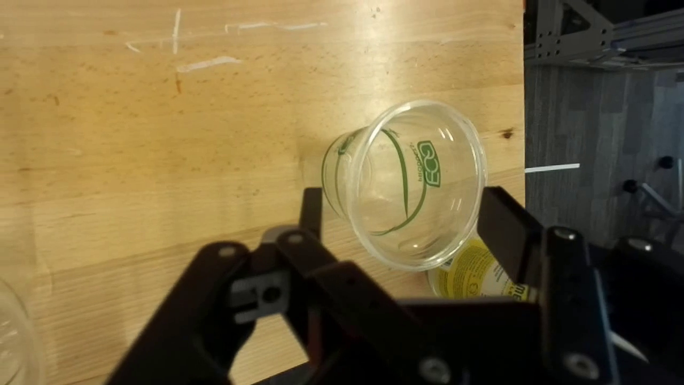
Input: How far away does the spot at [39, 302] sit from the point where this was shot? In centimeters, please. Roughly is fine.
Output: 24 cm
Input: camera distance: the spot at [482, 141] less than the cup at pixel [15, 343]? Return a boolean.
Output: false
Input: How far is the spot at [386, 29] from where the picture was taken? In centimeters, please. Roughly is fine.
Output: 32 cm
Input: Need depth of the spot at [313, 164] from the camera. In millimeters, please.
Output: 307 mm
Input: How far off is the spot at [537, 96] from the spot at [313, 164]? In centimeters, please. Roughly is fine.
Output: 179 cm
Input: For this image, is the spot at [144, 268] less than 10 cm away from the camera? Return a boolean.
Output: false
